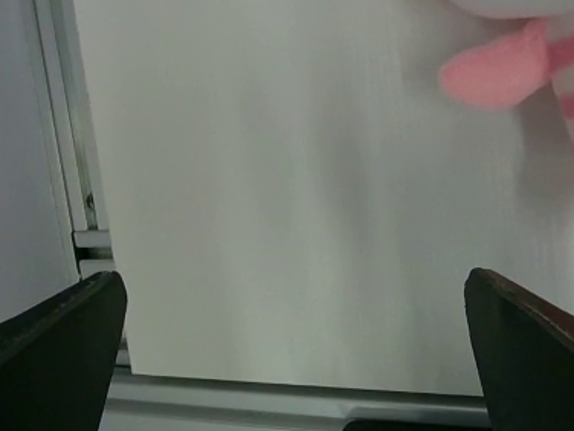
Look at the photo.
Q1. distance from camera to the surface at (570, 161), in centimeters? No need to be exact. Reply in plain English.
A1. Measured from the camera, the surface at (570, 161) is 25 cm away.

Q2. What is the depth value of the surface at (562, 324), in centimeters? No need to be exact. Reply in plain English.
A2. The surface at (562, 324) has a depth from the camera of 10 cm.

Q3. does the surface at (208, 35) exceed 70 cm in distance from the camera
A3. no

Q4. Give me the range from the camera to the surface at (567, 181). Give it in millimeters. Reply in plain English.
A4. The surface at (567, 181) has a depth from the camera of 250 mm.

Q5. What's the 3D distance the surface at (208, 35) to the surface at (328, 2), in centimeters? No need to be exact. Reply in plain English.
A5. The segment joining the surface at (208, 35) and the surface at (328, 2) has a length of 6 cm.

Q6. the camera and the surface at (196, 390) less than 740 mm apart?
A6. yes

